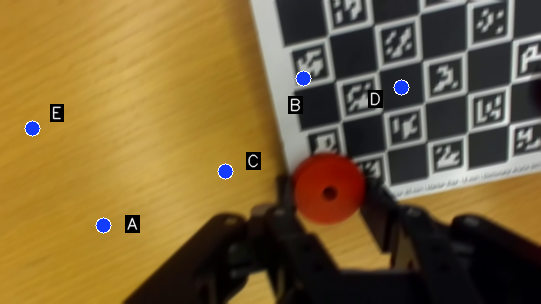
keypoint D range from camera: 15cm
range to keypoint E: 17cm
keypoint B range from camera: 15cm
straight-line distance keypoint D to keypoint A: 17cm
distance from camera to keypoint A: 18cm
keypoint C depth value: 17cm
